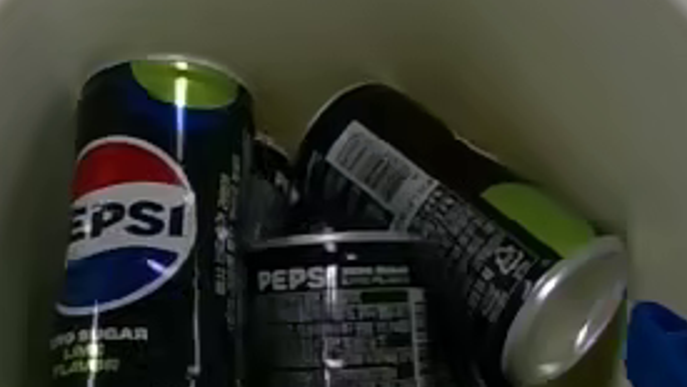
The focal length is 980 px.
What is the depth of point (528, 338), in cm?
26.4
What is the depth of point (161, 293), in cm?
24.1
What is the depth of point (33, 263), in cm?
29.1
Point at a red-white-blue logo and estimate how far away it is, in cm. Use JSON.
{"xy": [131, 218], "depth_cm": 25.0}
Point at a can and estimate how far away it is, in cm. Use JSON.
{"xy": [148, 328], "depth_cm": 23.7}
